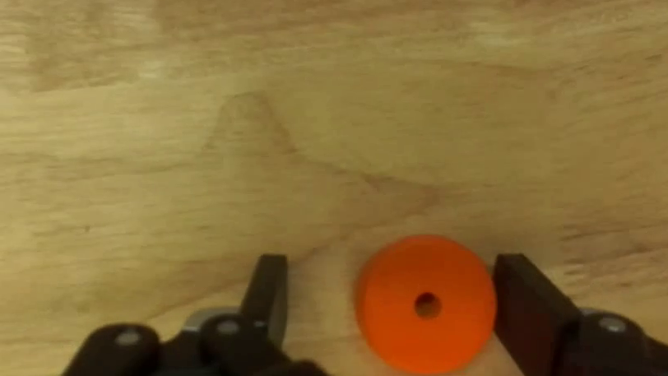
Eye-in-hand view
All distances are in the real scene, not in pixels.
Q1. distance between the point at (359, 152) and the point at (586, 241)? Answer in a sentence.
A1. From the point at (359, 152) to the point at (586, 241) it is 6.9 cm.

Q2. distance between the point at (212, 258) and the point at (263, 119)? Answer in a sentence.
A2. From the point at (212, 258) to the point at (263, 119) it is 4.1 cm.

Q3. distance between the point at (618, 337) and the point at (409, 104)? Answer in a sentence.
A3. From the point at (618, 337) to the point at (409, 104) it is 8.2 cm.

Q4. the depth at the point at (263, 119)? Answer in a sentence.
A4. The depth of the point at (263, 119) is 16.9 cm.

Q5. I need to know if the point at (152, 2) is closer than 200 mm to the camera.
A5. yes

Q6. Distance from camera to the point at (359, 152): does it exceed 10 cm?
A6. yes

